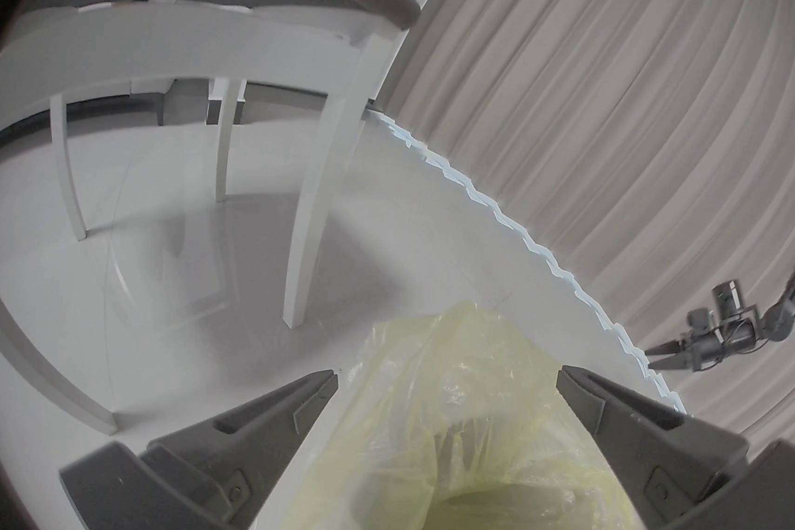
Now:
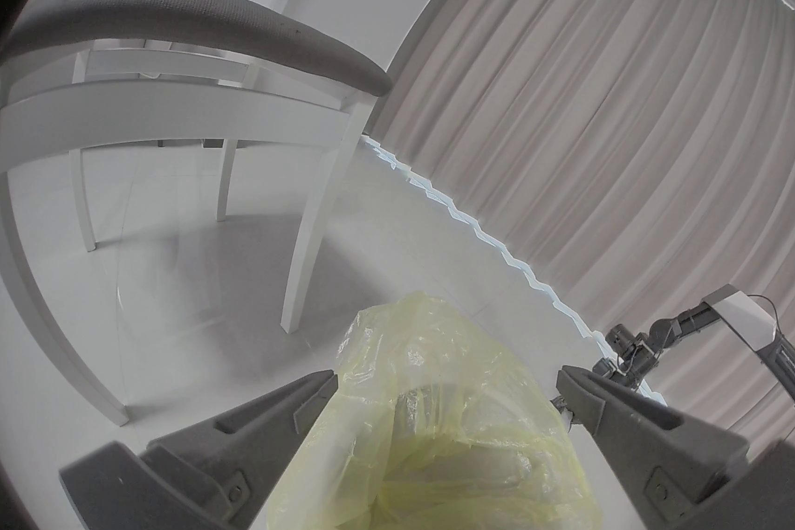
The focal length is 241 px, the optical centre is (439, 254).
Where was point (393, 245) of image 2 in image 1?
[408, 227]
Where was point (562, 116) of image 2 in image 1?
[590, 94]
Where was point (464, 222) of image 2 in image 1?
[483, 204]
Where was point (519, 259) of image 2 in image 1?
[541, 245]
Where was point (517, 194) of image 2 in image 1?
[541, 175]
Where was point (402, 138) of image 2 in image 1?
[417, 116]
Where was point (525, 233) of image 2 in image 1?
[548, 218]
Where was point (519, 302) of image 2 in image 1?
[541, 291]
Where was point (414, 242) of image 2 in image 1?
[431, 224]
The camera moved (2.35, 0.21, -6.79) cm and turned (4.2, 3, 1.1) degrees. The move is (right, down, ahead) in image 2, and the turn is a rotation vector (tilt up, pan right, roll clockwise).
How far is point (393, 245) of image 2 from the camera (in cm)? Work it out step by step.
In image 1: (408, 227)
Lens distortion: small
With the camera's turn undone = (408, 227) rotated by (-4.2, -3, -1.1) degrees = (395, 245)
Disparity in x = 395 - 393 = 2 px, too small to triangulate
Depth: about 83.4 cm
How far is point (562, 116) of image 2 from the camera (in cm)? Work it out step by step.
In image 1: (590, 94)
Lens distortion: too large to triangulate
Depth: about 108.0 cm
